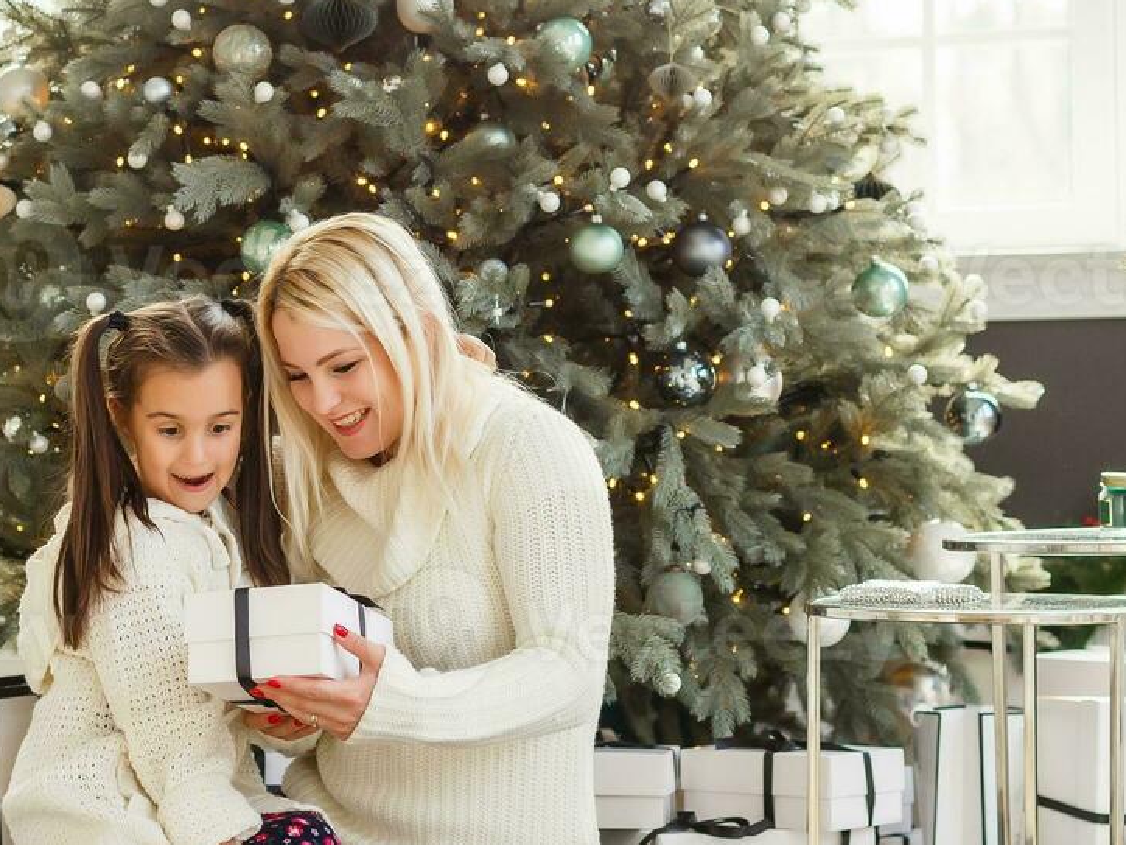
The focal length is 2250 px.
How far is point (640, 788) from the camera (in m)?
2.701
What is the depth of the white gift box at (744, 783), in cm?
271.5
